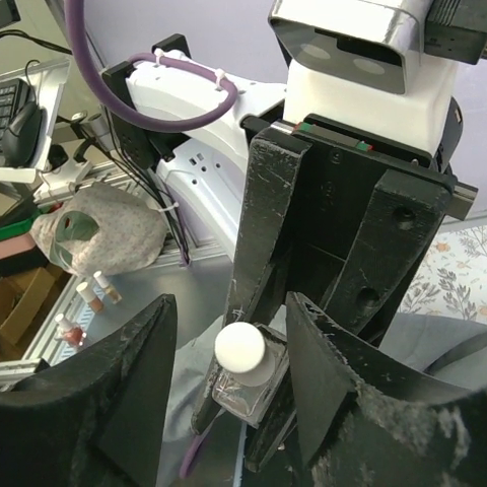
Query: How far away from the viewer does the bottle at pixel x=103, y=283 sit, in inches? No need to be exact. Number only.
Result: 32
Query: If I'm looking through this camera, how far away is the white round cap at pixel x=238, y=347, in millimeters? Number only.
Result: 131
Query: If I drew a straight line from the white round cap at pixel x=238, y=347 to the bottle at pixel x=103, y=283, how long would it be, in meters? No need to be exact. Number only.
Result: 0.73
